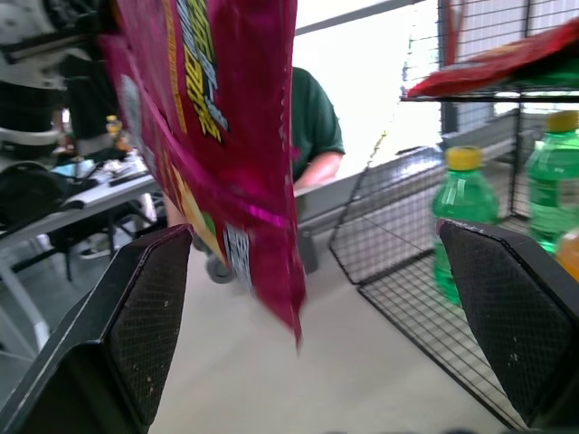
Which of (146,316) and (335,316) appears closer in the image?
(146,316)

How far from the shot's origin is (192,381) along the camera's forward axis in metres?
0.35

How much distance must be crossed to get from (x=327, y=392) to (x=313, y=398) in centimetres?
1.3

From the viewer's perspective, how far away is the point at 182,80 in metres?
0.13

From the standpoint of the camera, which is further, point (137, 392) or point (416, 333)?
point (416, 333)

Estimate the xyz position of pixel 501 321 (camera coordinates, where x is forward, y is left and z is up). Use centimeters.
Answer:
(7.4, -4.6, -2.2)

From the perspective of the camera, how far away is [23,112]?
28.2 cm

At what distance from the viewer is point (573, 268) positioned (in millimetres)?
222

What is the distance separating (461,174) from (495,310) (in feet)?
0.90

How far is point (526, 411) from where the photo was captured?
67mm

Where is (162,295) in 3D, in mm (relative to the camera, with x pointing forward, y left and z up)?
(77, 26, -17)

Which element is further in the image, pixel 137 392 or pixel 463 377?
pixel 463 377

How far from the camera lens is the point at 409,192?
0.53m

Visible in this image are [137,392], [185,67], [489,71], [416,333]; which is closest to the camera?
[137,392]

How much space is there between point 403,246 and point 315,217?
130 mm

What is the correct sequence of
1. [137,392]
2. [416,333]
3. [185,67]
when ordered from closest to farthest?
1. [137,392]
2. [185,67]
3. [416,333]

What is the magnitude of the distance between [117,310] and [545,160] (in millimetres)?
426

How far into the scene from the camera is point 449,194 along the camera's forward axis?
13.01 inches

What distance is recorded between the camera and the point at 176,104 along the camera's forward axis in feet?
0.45

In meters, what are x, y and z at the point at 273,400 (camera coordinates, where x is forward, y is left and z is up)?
(0.313, 0.010, -0.162)

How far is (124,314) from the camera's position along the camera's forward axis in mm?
62

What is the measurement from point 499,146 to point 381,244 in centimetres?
29.2

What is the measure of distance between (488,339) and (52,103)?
1.122 ft
